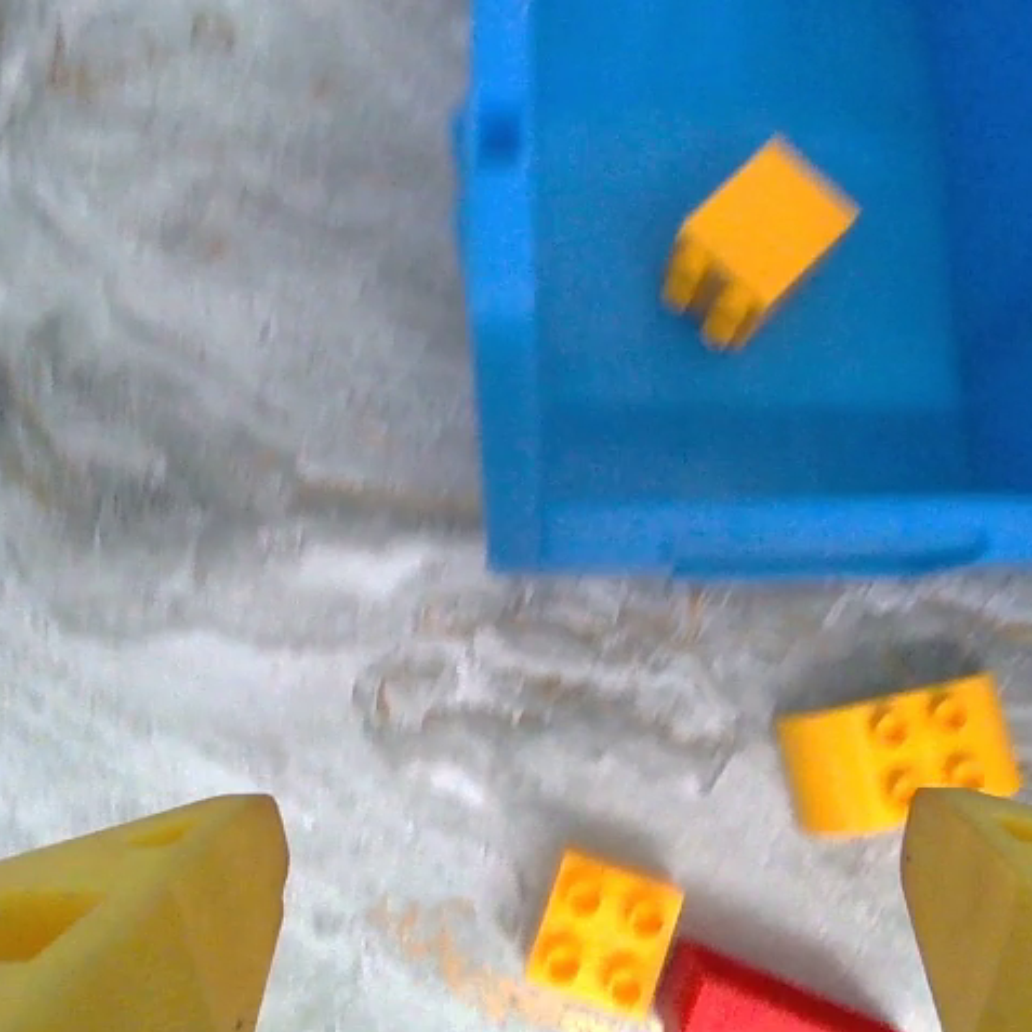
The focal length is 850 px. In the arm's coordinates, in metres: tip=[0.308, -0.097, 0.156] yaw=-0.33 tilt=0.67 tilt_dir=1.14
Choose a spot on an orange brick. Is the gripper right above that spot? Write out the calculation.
Orange brick: at (762, 241)
Where the gripper would land: (550, 760)
Gap right in the image ≈ 0.053 m
Gap up in the image ≈ 0.135 m
Image right, in the arm's axes = (cos(yaw), sin(yaw)) = (cos(-0.33), sin(-0.33)) = (0.946, -0.324)
Image up, in the arm's axes = (-sin(yaw), cos(yaw)) = (0.324, 0.946)
Move = gap right × image right + gap up × image up = 0.053 × (0.946, -0.324) + 0.135 × (0.324, 0.946) = (0.094, 0.111) m
Goal = tip + move = (0.308, -0.097) + (0.094, 0.111) = (0.402, 0.014) m
Distance to move = √(0.094² + 0.111²) = 0.145 m
Lined up (within 0.02 m)? 0.145 ≥ 0.02, so no
